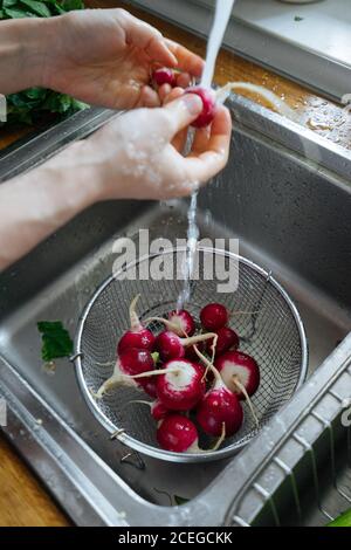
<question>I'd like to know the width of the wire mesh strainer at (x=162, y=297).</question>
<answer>Somewhere near 20.0 centimeters.</answer>
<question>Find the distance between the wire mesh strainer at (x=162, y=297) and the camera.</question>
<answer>77.7 centimeters or so.</answer>
